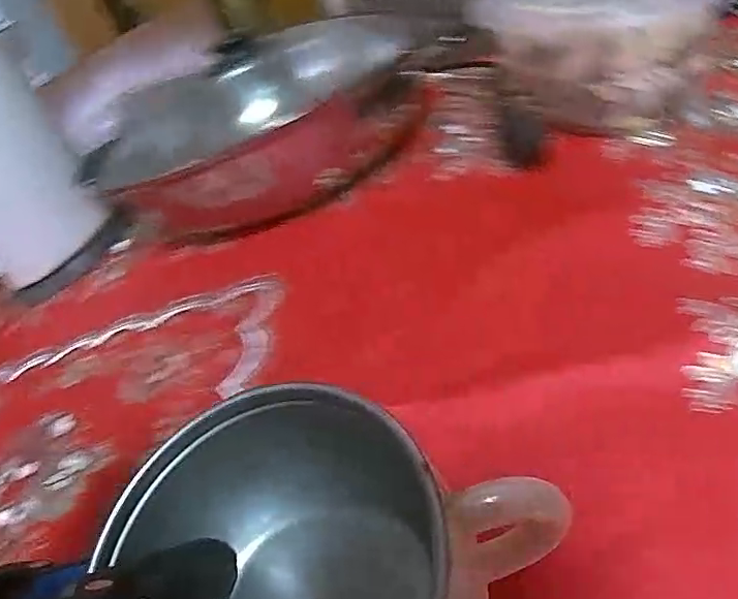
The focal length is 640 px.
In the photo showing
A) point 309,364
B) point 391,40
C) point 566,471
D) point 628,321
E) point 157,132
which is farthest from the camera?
point 157,132

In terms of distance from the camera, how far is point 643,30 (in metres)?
0.319

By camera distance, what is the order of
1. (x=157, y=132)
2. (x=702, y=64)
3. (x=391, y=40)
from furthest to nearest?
(x=157, y=132) → (x=391, y=40) → (x=702, y=64)

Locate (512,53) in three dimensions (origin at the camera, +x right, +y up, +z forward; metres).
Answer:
(0.088, 0.166, 0.391)

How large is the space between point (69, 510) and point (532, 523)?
0.871ft

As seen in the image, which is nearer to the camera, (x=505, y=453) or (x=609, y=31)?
(x=505, y=453)

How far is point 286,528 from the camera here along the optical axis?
165mm

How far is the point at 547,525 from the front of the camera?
147mm

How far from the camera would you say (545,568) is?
0.623 feet

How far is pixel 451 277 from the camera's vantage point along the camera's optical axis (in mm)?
325

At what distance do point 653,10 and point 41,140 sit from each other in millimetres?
477

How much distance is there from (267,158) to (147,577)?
29.4cm

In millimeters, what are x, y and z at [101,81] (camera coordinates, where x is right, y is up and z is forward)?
(-461, 409, 1011)

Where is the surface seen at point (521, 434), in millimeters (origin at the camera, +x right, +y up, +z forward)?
(58, -51, 235)

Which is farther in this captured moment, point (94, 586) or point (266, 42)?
point (266, 42)

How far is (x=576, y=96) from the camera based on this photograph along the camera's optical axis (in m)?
0.372

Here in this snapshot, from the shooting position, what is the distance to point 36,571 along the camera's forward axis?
0.142 m

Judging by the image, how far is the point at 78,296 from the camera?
50.7cm

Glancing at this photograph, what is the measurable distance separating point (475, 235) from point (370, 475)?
21.7 centimetres

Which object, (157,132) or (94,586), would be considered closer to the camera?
(94,586)

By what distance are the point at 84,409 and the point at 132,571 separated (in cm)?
26.4

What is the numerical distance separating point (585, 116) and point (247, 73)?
11.56 inches

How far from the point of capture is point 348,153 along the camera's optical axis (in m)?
0.418
